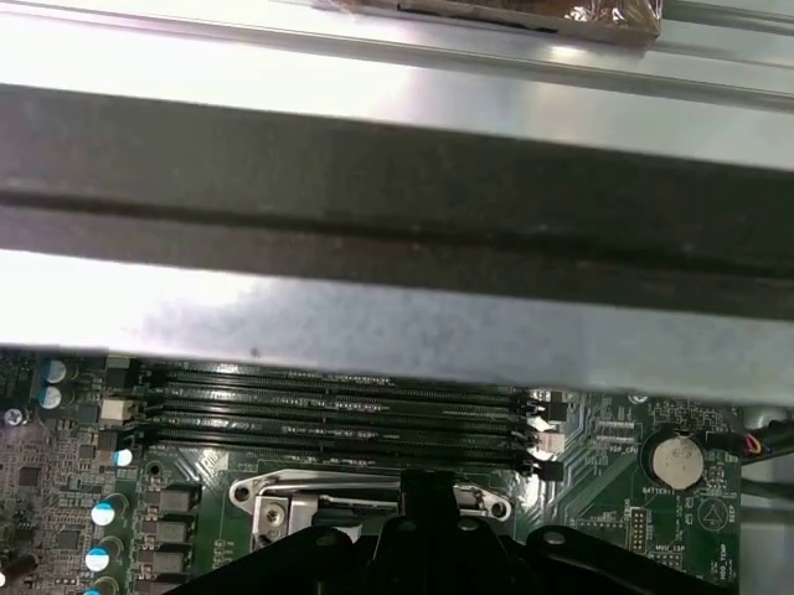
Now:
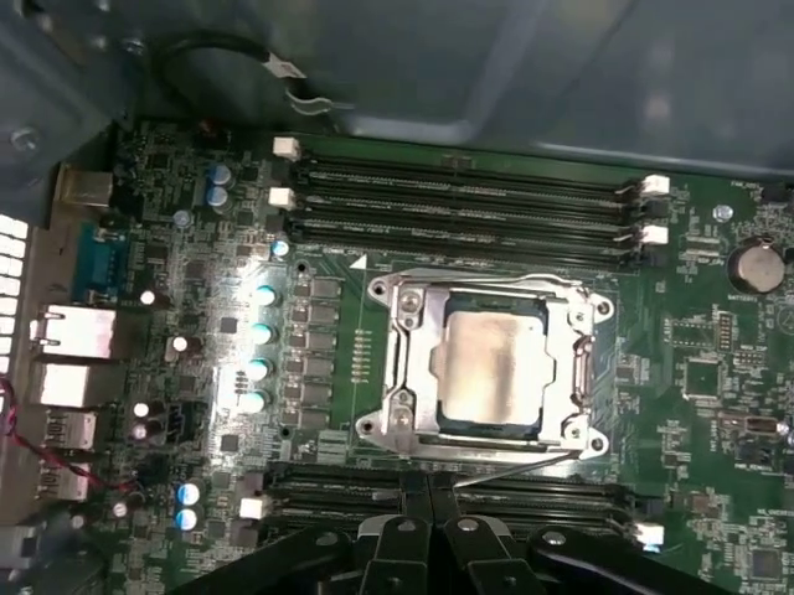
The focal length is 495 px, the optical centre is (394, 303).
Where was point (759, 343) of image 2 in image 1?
[677, 543]
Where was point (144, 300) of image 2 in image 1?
out of view
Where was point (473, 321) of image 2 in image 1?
hidden
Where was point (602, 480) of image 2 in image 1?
out of view
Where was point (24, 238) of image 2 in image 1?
out of view
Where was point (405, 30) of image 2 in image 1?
hidden
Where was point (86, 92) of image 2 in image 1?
out of view
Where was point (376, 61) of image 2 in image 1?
hidden
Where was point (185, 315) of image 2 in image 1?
[17, 529]
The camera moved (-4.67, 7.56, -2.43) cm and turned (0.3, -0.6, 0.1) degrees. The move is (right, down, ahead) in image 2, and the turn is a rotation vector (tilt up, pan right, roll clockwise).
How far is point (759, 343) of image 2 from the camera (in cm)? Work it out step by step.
Match in image 1: (677, 543)
Lens distortion: small
Corrected for the turn = (677, 543) rotated by (-0.3, 0.6, -0.1) degrees = (685, 547)
Disparity in y = 547 − 343 = 204 px
Pixels from centre = 547 − 303 = 244 px
Depth = (focal length × move down − pixels from centre × move ahead) ÷ disparity = (495 × 7.56 − 244 × (-2.43)) ÷ 204 = (3742.2 − (-592.92)) ÷ 204 = 4335.12 ÷ 204 = 21.3 cm
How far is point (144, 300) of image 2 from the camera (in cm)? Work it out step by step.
Match in image 1: out of view, so can't triangulate
Depth ≈ 18.4 cm
